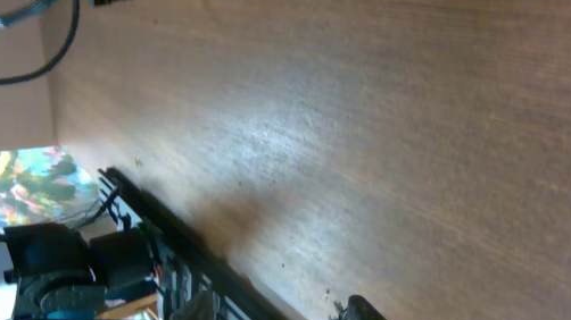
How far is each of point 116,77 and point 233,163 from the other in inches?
10.83

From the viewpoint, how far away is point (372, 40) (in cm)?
21.2

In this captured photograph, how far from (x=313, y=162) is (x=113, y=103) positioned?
1.272 feet

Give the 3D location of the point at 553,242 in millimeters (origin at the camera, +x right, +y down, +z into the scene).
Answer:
(118, 36, 160)

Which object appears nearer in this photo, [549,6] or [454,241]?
[549,6]

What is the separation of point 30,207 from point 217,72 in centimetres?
259.5

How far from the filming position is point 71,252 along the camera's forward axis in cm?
35.0

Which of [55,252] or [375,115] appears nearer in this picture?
[375,115]

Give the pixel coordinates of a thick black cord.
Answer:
(54, 59)

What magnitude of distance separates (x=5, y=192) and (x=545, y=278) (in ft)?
9.106

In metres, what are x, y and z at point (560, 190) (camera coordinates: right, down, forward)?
(0.117, 0.013, 0.156)

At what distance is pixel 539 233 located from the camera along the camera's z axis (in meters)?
0.164

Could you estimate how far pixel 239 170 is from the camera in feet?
1.072

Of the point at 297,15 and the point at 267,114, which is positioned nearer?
the point at 297,15

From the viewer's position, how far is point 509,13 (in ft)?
0.530

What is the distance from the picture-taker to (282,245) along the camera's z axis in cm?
29.8

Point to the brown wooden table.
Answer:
[399, 120]

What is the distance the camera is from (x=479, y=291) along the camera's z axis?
0.187 meters

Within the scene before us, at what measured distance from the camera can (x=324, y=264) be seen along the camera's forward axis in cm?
26.6
